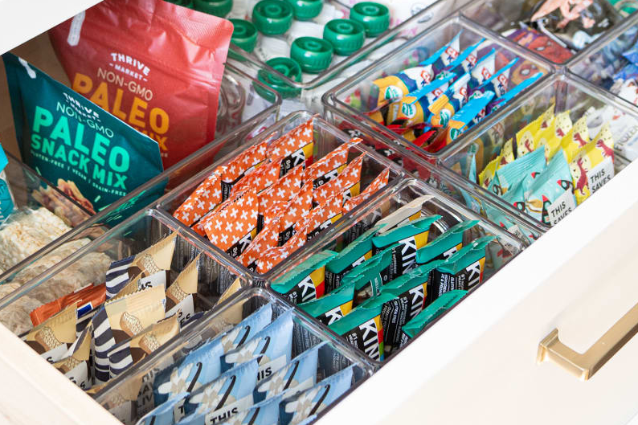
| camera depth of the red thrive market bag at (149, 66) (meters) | 1.64 |
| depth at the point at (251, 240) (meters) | 1.53 |
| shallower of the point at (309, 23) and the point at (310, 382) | point at (310, 382) |
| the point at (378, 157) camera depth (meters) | 1.57 |
